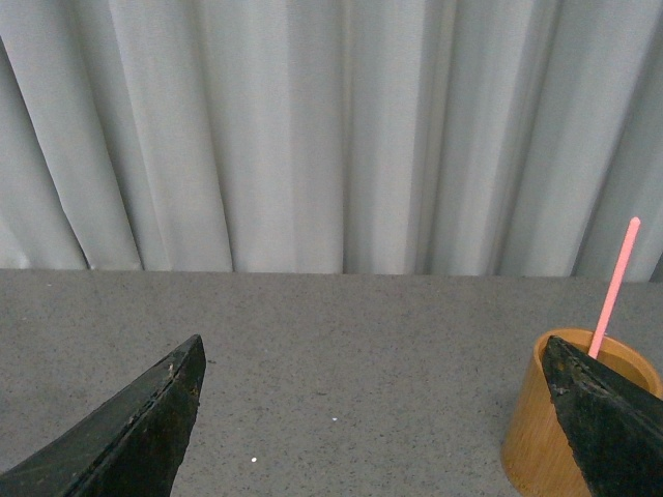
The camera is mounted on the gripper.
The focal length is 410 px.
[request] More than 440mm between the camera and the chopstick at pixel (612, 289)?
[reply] no
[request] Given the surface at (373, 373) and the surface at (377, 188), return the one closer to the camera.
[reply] the surface at (373, 373)
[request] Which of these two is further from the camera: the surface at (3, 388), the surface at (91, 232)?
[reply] the surface at (91, 232)
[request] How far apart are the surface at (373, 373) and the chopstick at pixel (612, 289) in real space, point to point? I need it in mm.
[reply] about 247mm
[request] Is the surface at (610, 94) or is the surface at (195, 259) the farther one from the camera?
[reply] the surface at (195, 259)
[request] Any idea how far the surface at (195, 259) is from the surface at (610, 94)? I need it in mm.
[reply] about 597mm
